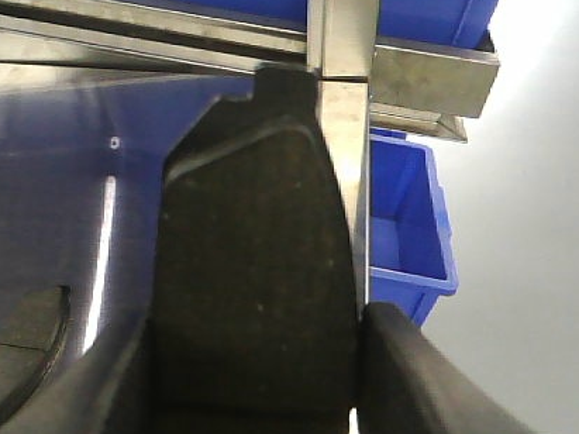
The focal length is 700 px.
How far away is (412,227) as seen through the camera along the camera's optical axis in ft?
4.391

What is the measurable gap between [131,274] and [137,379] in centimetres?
39.3

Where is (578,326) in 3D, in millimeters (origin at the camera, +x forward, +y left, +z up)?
(1491, -592, -223)

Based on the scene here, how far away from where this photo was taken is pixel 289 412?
0.383 feet

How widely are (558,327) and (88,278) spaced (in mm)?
1233

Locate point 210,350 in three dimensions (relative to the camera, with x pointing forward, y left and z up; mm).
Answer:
(113, 13, -21)

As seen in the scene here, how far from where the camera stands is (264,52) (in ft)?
2.321

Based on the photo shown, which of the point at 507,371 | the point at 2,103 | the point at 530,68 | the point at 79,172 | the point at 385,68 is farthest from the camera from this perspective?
the point at 530,68

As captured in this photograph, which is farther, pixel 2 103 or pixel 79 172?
pixel 2 103

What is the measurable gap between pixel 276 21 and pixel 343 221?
62.3 cm

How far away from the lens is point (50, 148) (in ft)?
1.926

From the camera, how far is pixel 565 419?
132.6 centimetres

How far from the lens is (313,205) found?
11.2 cm

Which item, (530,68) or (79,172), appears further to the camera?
(530,68)

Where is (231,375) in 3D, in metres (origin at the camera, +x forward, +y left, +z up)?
(0.114, 0.009, -0.025)

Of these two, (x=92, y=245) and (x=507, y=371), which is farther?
(x=507, y=371)

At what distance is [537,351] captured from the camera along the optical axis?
143.5cm

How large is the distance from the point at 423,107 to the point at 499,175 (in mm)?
1173

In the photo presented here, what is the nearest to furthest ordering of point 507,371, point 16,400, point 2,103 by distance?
1. point 16,400
2. point 2,103
3. point 507,371

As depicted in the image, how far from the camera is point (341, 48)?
2.157 feet

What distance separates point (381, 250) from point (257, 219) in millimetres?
1301

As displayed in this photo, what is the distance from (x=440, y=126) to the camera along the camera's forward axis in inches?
30.83

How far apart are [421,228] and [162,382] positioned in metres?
1.194
